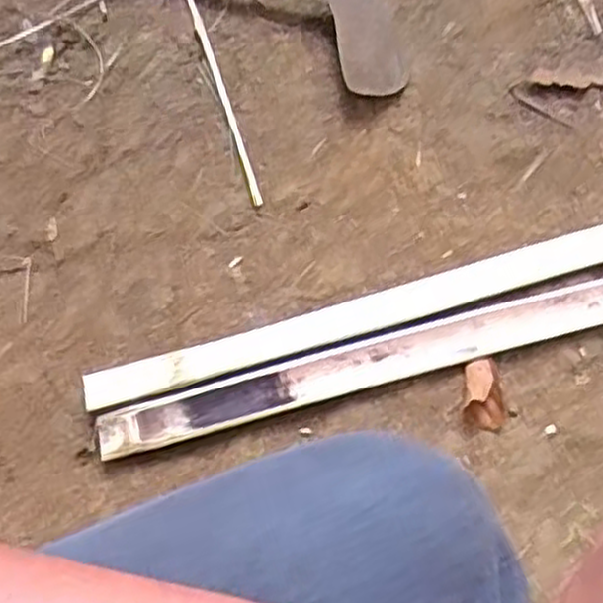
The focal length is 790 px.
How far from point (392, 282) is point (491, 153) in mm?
184

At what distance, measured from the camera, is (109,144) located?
31.64 inches

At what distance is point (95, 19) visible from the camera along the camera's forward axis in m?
0.881

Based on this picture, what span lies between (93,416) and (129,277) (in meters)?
0.138

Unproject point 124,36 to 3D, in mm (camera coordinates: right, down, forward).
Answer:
(-200, -300, 870)

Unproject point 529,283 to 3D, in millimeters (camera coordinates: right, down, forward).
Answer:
(198, -17, 702)

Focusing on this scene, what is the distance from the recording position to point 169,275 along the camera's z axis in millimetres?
724

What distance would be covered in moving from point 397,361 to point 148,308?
225mm

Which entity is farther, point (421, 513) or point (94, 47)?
point (94, 47)

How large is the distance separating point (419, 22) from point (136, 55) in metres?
0.317

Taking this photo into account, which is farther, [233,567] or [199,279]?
[199,279]

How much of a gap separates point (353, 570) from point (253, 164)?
20.01 inches

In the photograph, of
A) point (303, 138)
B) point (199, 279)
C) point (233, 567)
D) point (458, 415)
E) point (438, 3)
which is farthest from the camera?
point (438, 3)

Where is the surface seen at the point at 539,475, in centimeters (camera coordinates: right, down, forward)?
(18.2, 13.3, 62.8)

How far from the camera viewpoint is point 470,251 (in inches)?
28.47

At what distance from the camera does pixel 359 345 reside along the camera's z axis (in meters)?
0.670

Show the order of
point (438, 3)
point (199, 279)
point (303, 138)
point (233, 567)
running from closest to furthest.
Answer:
point (233, 567) → point (199, 279) → point (303, 138) → point (438, 3)

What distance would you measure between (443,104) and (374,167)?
10.9cm

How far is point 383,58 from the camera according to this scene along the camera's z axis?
830 mm

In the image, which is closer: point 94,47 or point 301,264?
point 301,264

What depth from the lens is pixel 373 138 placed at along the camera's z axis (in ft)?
2.616

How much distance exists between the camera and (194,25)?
88.0 centimetres

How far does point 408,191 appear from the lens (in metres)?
0.760
